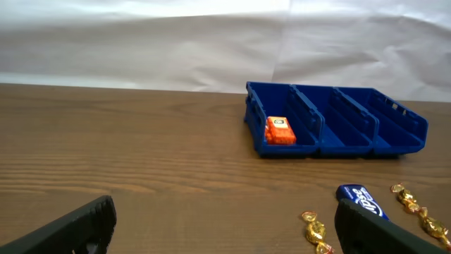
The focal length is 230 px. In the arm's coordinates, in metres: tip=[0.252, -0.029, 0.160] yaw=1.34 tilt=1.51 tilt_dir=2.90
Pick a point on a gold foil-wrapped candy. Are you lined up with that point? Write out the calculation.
Gold foil-wrapped candy: at (315, 233)
Spot straight below the gripper: below the picture
Gap right in the picture ≈ 0.123 m
Gap up in the picture ≈ 0.112 m
Picture right, in the arm's axes = (cos(yaw), sin(yaw)) = (cos(1.34), sin(1.34)) = (0.229, 0.973)
Picture up, in the arm's axes = (-sin(yaw), cos(yaw)) = (-0.973, 0.229)
Move = gap right · picture right + gap up · picture up = 0.123 · (0.229, 0.973) + 0.112 · (-0.973, 0.229) = (-0.081, 0.145) m
New position = tip + move = (0.252, -0.029) + (-0.081, 0.145) = (0.171, 0.116) m
Length of the move = √((-0.081)² + 0.145²) = 0.166 m
Lined up (within 0.02 m)? 0.166 ≥ 0.02, so no
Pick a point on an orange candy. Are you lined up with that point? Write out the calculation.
Orange candy: at (279, 135)
Spot straight below the gripper: below the picture
Gap right in the picture ≈ 0.094 m
Gap up in the picture ≈ 0.267 m
Picture right, in the arm's axes = (cos(yaw), sin(yaw)) = (cos(1.34), sin(1.34)) = (0.229, 0.973)
Picture up, in the arm's axes = (-sin(yaw), cos(yaw)) = (-0.973, 0.229)
Move = gap right · picture right + gap up · picture up = 0.094 · (0.229, 0.973) + 0.267 · (-0.973, 0.229) = (-0.238, 0.153) m
New position = tip + move = (0.252, -0.029) + (-0.238, 0.153) = (0.014, 0.124) m
Length of the move = √((-0.238)² + 0.153²) = 0.283 m
Lined up (within 0.02 m)? 0.283 ≥ 0.02, so no
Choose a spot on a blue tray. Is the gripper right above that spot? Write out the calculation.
Blue tray: at (348, 122)
Spot straight below the gripper: below the picture
Gap right in the picture ≈ 0.240 m
Gap up in the picture ≈ 0.336 m
Picture right, in the arm's axes = (cos(yaw), sin(yaw)) = (cos(1.34), sin(1.34)) = (0.229, 0.973)
Picture up, in the arm's axes = (-sin(yaw), cos(yaw)) = (-0.973, 0.229)
Move = gap right · picture right + gap up · picture up = 0.240 · (0.229, 0.973) + 0.336 · (-0.973, 0.229) = (-0.272, 0.310) m
New position = tip + move = (0.252, -0.029) + (-0.272, 0.310) = (-0.020, 0.281) m
Length of the move = √((-0.272)² + 0.310²) = 0.412 m
Lined up (within 0.02 m)? 0.412 ≥ 0.02, so no
